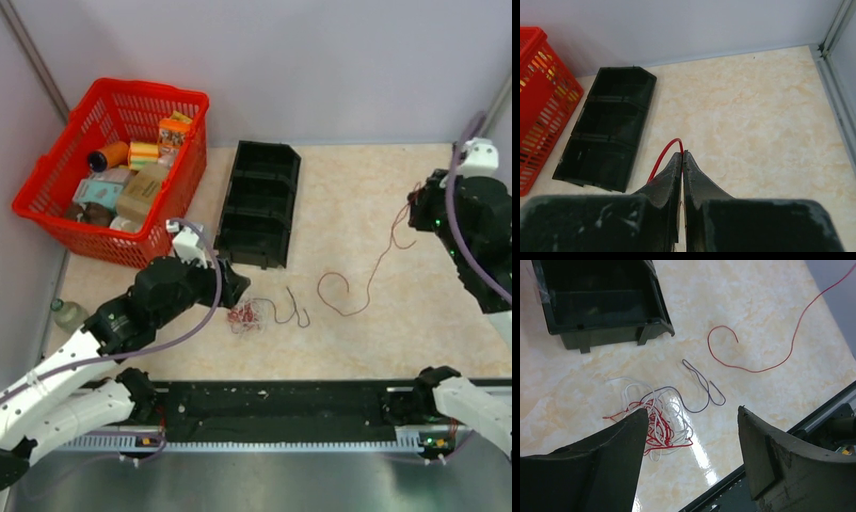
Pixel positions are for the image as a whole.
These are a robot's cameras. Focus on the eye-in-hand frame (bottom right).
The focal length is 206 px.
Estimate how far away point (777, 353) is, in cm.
48.5
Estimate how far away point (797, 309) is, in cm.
55.3
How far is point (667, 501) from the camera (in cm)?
31.9
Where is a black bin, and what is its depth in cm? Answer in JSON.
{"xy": [598, 302], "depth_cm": 34.3}
